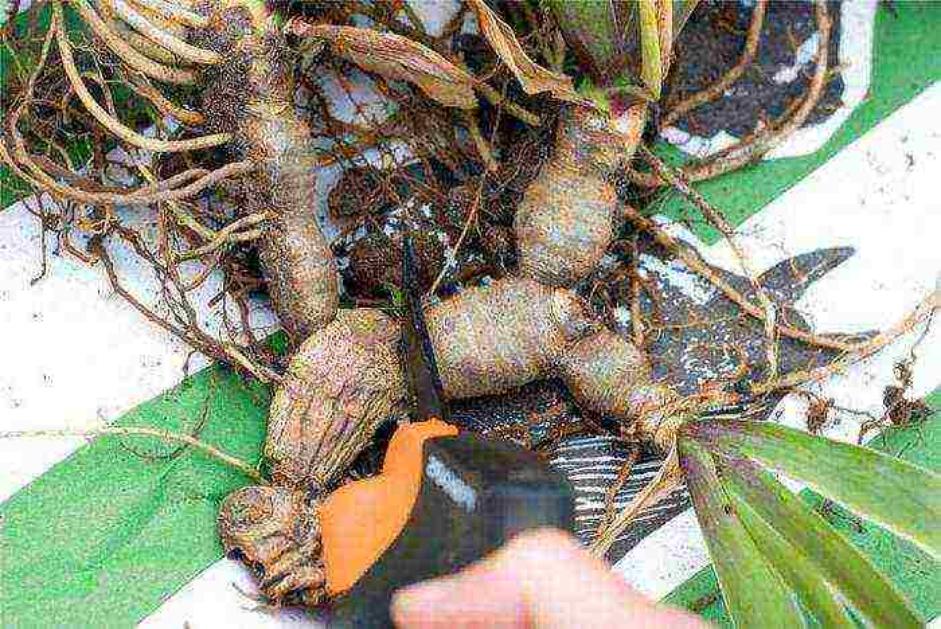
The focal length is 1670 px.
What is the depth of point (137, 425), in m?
0.595
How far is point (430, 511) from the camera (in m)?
0.528
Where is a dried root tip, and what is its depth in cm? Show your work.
Pixel: (335, 398)
Edges: (284, 484), (383, 315)
Size in the image = sqrt((383 - 284)^2 + (484 - 315)^2) = 196 px
Actual size ≈ 6.8 cm
Distance = focal length * actual size / size in the image = 1670 * 6.8 / 196 = 57.9 cm
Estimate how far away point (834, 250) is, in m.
0.649
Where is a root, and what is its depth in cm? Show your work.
Pixel: (727, 286)
Edges: (623, 208), (851, 351)
Size in the image = sqrt((851 - 623)^2 + (351 - 208)^2) = 269 px
Actual size ≈ 10.2 cm
Distance = focal length * actual size / size in the image = 1670 * 10.2 / 269 = 63.3 cm
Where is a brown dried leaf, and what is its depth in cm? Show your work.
Pixel: (397, 61)
Edges: (295, 22), (476, 98)
Size in the image = sqrt((476 - 295)^2 + (98 - 22)^2) = 196 px
Actual size ≈ 6.9 cm
Distance = focal length * actual size / size in the image = 1670 * 6.9 / 196 = 58.8 cm
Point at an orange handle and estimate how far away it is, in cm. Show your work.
Pixel: (374, 507)
Edges: (327, 588), (433, 418)
Size in the image = sqrt((433 - 327)^2 + (588 - 418)^2) = 200 px
Actual size ≈ 6.6 cm
Distance = focal length * actual size / size in the image = 1670 * 6.6 / 200 = 55.1 cm
